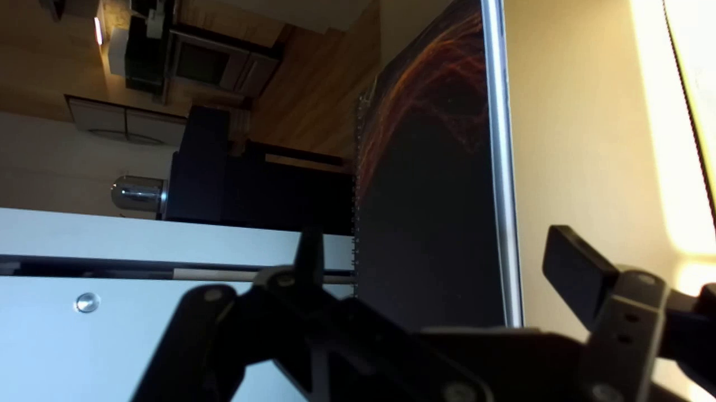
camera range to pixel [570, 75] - 11.4 in
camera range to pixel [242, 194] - 56.7 in
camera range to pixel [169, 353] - 3.4 in
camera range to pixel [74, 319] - 44.9 in
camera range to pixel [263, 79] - 143.3 in
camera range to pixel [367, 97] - 13.0 in
